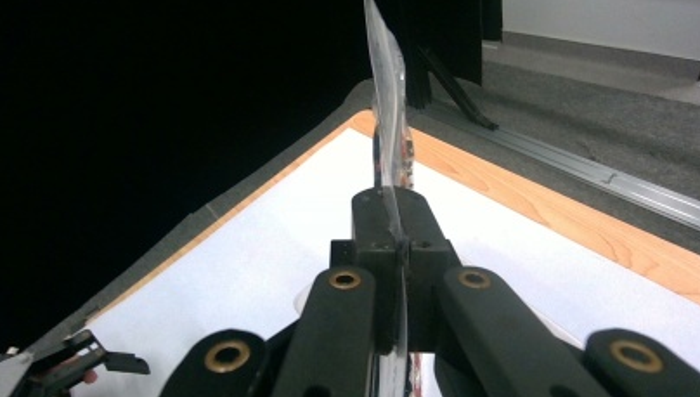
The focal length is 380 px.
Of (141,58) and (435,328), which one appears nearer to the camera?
(435,328)

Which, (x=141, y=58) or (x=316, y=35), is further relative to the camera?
(x=316, y=35)

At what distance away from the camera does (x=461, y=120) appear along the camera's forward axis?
1542 mm

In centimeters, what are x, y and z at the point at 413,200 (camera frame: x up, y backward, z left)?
(0.0, -10.4, -1.7)

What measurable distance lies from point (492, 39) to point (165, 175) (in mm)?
1540

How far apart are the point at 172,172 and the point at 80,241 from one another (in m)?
0.353

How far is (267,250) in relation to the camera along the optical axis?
0.490 m

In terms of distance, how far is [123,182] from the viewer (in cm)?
120.7

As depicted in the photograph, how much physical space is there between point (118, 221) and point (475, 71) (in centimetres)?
135.2

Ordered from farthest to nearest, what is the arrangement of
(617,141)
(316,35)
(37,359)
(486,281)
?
(316,35)
(617,141)
(37,359)
(486,281)

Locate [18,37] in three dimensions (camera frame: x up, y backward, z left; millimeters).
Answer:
(380, -886, 780)

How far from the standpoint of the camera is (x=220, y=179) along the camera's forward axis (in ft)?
4.709

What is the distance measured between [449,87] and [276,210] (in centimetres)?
112.9

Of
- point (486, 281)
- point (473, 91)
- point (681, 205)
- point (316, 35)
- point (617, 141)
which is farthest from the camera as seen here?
point (473, 91)

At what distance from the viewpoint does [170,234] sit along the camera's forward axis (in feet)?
4.817

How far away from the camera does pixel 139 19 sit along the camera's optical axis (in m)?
1.024

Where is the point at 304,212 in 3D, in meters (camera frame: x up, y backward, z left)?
(-0.019, -0.517, 0.063)

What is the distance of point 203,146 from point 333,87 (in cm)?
58.7

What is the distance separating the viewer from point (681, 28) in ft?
4.090

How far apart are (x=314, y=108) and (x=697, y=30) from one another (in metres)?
1.345

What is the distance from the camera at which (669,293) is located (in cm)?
32.1

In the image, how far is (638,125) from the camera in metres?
1.257
